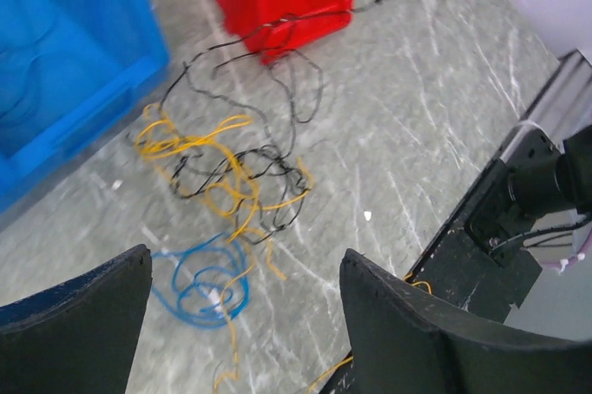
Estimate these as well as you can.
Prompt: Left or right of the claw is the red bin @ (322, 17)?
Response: Right

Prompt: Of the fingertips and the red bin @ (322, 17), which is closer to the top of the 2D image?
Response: The red bin @ (322, 17)

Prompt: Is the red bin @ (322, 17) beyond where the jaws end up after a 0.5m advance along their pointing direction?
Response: Nope

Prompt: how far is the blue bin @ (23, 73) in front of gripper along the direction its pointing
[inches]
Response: Approx. 7.8in

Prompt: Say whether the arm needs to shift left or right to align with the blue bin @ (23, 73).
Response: Left

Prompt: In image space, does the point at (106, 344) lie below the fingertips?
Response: Yep

